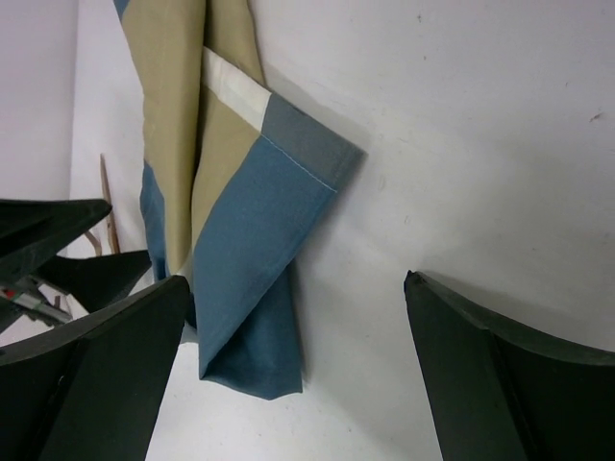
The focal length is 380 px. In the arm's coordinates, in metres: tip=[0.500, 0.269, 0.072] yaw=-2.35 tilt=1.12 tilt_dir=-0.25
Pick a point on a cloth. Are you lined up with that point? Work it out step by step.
Cloth: at (244, 172)
Spot straight below the gripper: (352, 275)
Error right in the image ~ -0.058 m
Error up in the image ~ 0.053 m
Image right, in the arm's axes = (cos(yaw), sin(yaw)) = (cos(-2.35), sin(-2.35)) = (-0.703, -0.711)
Image up, in the arm's axes = (-sin(yaw), cos(yaw)) = (0.711, -0.703)
Move = error right * image right + error up * image up = -0.058 * (-0.703, -0.711) + 0.053 * (0.711, -0.703) = (0.078, 0.004) m
New position = tip + move = (0.500, 0.269) + (0.078, 0.004) = (0.578, 0.273) m
Length of the move = sqrt(0.078**2 + 0.004**2) = 0.078 m
Lined up (within 0.02 m)? 0.078 >= 0.02, so no
